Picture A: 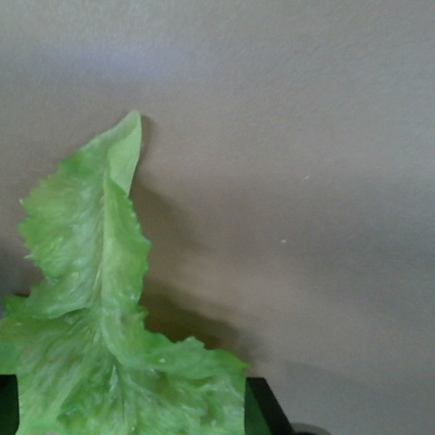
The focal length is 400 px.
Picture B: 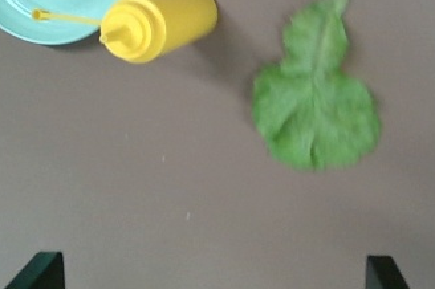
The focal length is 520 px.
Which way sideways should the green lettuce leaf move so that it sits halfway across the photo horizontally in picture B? left
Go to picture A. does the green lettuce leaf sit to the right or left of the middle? left
